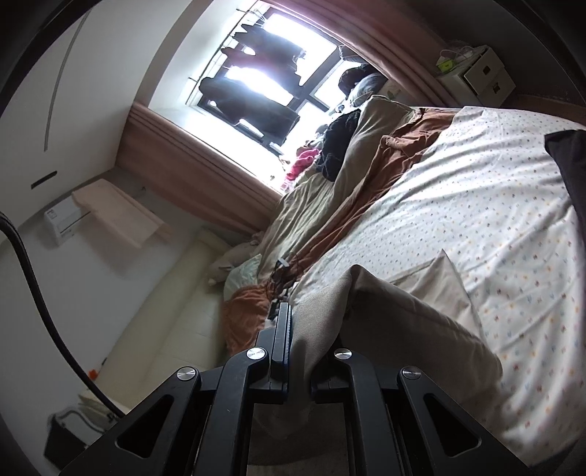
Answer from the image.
What distance is the bed seen at (476, 190) from the camera at? Reply in plain English.
Approximately 0.35 m.
how far away is the point at (425, 123) from the point at (384, 268)
Reply in plain English.
About 0.62 m.
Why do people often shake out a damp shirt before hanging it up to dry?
Shaking it out helps get rid of wrinkles before it dries.
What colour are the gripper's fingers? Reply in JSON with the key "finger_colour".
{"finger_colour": "black"}
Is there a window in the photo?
Yes, there is.
Of the point at (174, 331) and the point at (384, 268), is the latter farther from the camera?
No.
How distant is the point at (310, 122) from the bed seen at (476, 190)? Reply in plain English.
My estimate is 2.24 m.
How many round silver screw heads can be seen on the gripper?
Four screw heads
